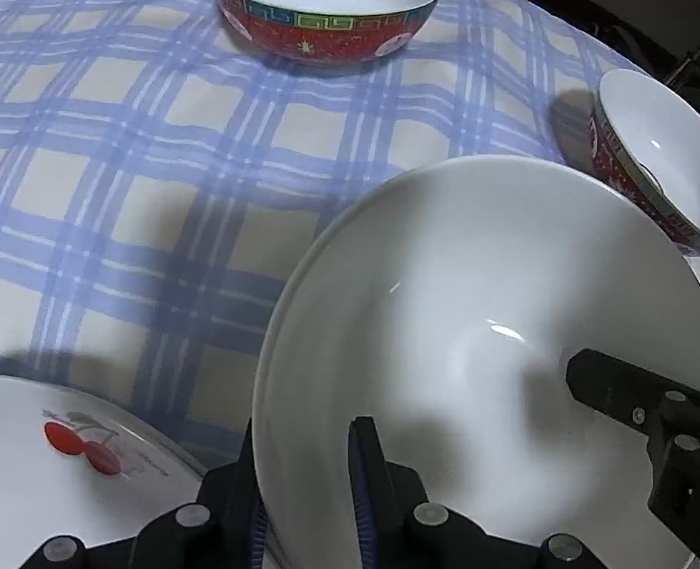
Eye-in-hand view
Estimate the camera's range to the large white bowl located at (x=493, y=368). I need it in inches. 6.0 in.
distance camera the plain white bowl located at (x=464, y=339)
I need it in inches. 6.0 in.
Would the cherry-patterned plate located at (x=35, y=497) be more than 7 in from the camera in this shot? Nope.
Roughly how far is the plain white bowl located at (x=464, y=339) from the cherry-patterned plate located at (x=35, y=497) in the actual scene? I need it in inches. 6.5 in.
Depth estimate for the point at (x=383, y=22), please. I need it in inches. 6.2 in.
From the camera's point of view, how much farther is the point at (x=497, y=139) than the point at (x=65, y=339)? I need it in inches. 2.5 in.
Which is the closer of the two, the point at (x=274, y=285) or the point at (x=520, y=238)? The point at (x=520, y=238).
